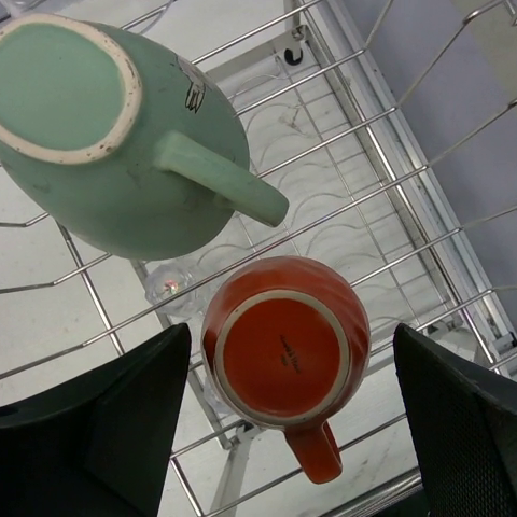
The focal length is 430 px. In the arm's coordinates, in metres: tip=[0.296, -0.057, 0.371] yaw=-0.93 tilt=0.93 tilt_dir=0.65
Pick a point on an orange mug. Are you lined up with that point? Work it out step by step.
Orange mug: at (285, 345)
Spot straight below the gripper: (287, 316)
Offset right in the picture ≈ 0.000 m
Offset up in the picture ≈ -0.006 m
Picture right, in the arm's axes = (cos(yaw), sin(yaw)) = (cos(-0.93), sin(-0.93)) = (0.598, -0.802)
Picture up, in the arm's axes = (-sin(yaw), cos(yaw)) = (0.802, 0.598)
Move = offset right × picture right + offset up × picture up = 0.000 × (0.598, -0.802) + (-0.006) × (0.802, 0.598) = (-0.005, -0.004) m
New position = tip + move = (0.296, -0.057) + (-0.005, -0.004) = (0.291, -0.061) m
Distance to move = √((-0.005)² + (-0.004)²) = 0.006 m
Lined up (within 0.02 m)? 0.006 < 0.02, so yes
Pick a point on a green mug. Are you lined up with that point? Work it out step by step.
Green mug: at (100, 129)
Spot straight below the gripper: (287, 316)
Offset right in the picture ≈ -0.051 m
Offset up in the picture ≈ 0.054 m
Picture right, in the arm's axes = (cos(yaw), sin(yaw)) = (cos(-0.93), sin(-0.93)) = (0.598, -0.802)
Picture up, in the arm's axes = (-sin(yaw), cos(yaw)) = (0.802, 0.598)
Move = offset right × picture right + offset up × picture up = -0.051 × (0.598, -0.802) + 0.054 × (0.802, 0.598) = (0.013, 0.073) m
New position = tip + move = (0.296, -0.057) + (0.013, 0.073) = (0.309, 0.016) m
Distance to move = √(0.013² + 0.073²) = 0.074 m
Lined up (within 0.02 m)? 0.074 ≥ 0.02, so no
